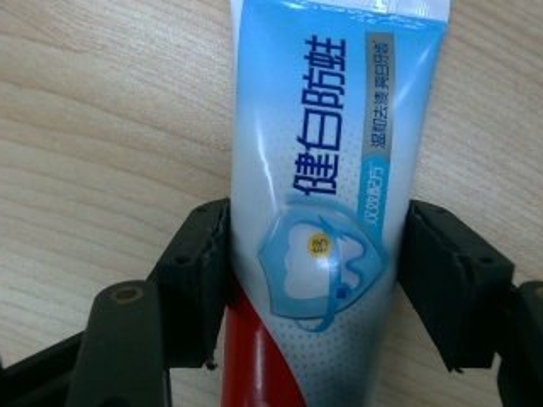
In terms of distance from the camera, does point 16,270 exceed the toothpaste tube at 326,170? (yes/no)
Yes

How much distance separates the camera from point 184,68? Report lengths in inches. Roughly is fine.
The depth is 4 inches.

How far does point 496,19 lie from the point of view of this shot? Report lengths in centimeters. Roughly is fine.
Estimated at 10 centimeters.

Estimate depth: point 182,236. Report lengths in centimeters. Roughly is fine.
8 centimeters or so.

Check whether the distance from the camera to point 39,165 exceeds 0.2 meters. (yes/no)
No

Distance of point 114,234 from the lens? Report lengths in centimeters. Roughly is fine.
Depth: 11 centimeters.

